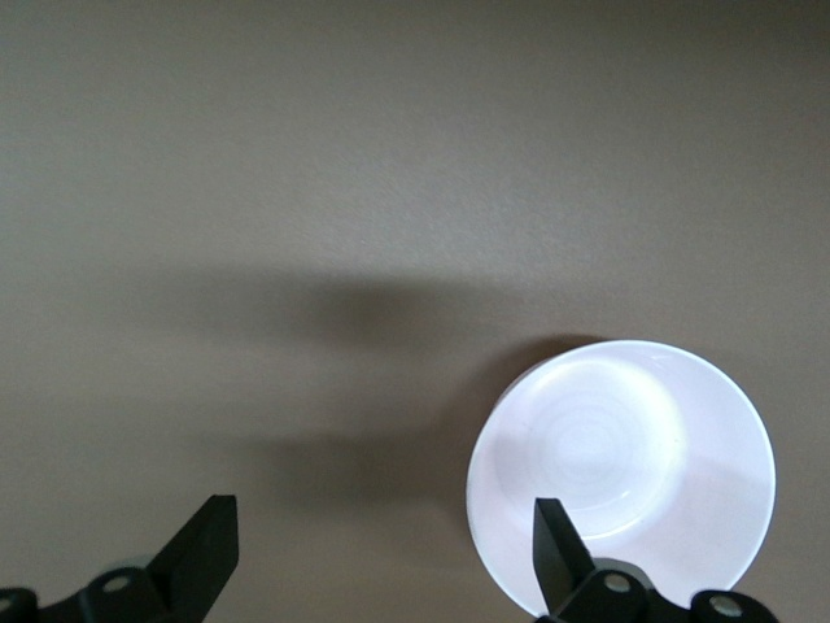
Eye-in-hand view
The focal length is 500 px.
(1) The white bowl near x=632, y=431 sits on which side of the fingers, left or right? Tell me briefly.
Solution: Should be right.
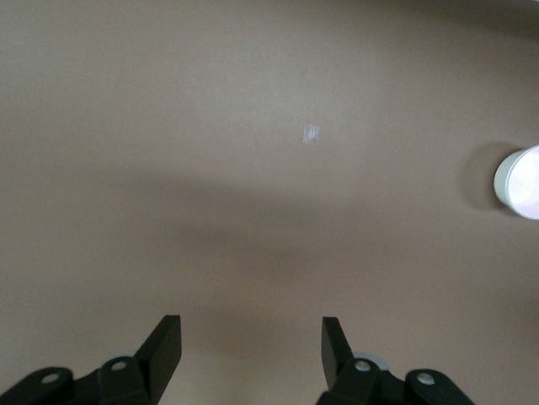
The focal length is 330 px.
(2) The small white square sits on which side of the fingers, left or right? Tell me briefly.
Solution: Should be right.
